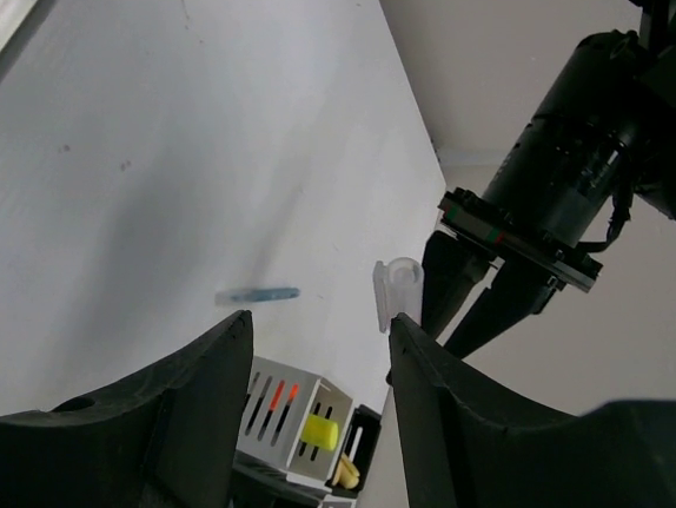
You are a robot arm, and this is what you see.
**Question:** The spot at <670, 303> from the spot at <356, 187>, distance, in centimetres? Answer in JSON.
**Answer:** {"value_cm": 49.7}

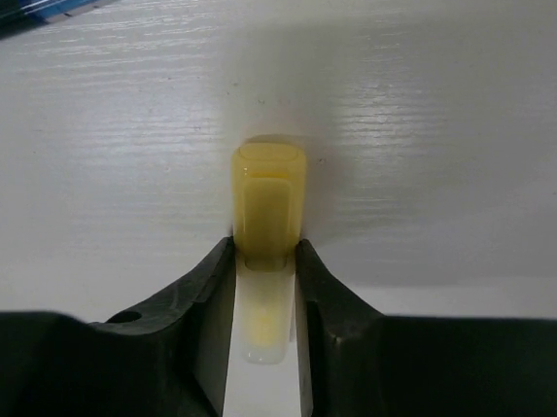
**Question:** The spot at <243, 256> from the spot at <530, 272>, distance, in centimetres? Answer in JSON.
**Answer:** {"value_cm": 11.9}

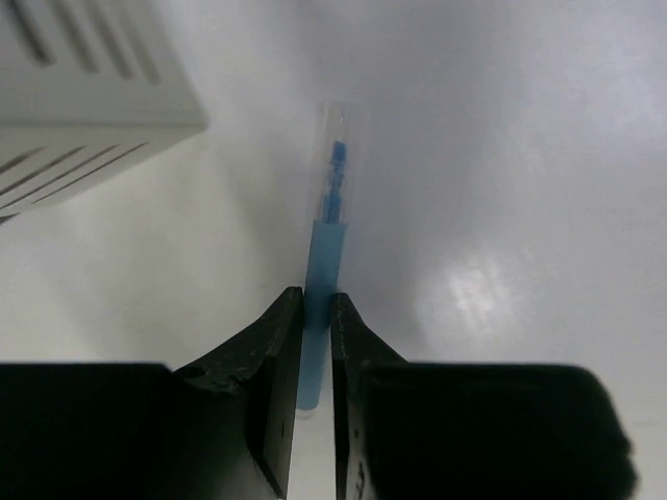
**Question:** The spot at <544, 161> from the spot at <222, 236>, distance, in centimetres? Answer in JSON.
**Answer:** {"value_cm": 11.4}

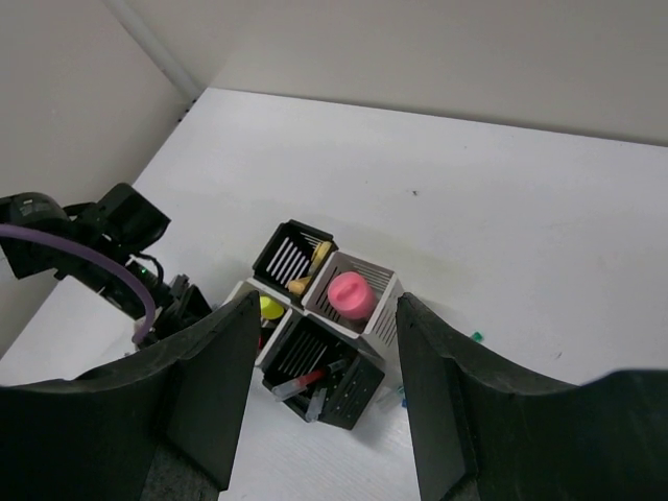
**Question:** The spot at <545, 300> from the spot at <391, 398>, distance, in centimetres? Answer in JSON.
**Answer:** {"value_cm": 20.6}

